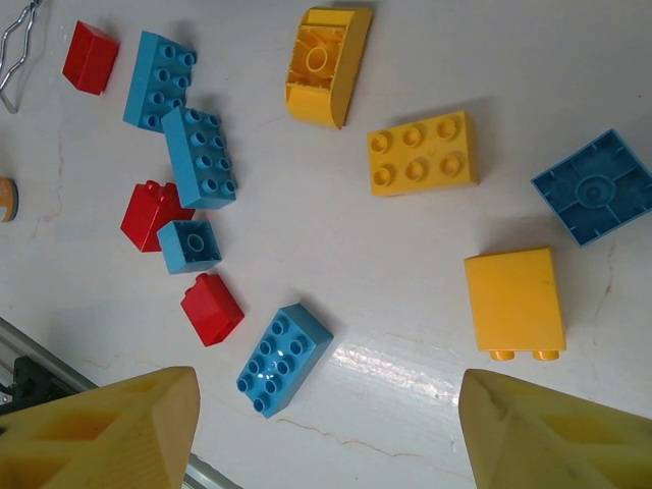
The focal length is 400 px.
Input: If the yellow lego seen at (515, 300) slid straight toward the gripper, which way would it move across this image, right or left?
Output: left
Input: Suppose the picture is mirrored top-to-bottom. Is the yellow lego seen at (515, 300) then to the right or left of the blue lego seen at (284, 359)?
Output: right
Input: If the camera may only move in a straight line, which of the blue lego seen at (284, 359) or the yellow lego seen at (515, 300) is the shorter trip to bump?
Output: the yellow lego
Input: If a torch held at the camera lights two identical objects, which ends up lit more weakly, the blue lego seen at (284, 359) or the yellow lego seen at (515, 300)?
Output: the blue lego
